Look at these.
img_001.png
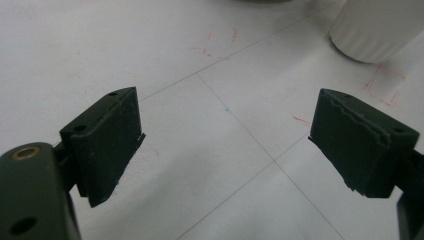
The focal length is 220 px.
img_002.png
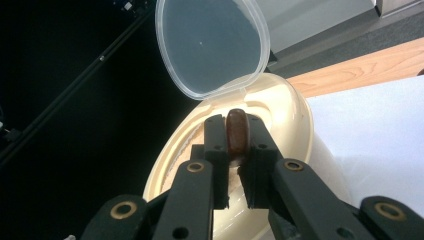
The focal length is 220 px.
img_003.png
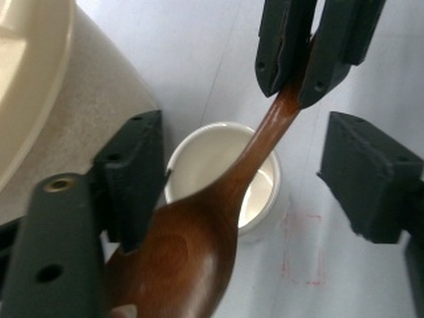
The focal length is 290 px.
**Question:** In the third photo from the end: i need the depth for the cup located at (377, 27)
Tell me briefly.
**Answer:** Around 17.0 centimetres.

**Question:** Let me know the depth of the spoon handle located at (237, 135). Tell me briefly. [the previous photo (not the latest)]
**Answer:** About 8.6 centimetres from the camera.

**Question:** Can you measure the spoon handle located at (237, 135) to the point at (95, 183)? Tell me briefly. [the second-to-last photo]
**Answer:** approx 121.6 centimetres

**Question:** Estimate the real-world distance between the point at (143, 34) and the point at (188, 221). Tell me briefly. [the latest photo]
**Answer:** Roughly 26.2 centimetres.

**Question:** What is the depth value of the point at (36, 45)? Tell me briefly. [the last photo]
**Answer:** 11.3 centimetres, roughly.

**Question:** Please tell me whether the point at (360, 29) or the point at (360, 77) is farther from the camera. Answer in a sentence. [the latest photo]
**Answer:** I think the point at (360, 77).

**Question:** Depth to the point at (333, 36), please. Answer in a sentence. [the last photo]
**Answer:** The depth is 9.5 centimetres.

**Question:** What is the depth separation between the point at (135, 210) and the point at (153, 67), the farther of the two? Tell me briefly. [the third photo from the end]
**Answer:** Roughly 5.4 centimetres.

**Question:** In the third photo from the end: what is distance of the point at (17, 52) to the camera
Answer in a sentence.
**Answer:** The depth is 17.2 centimetres.

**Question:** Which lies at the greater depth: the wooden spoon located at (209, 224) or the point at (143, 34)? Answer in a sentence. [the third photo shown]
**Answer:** The point at (143, 34) is the farther one.

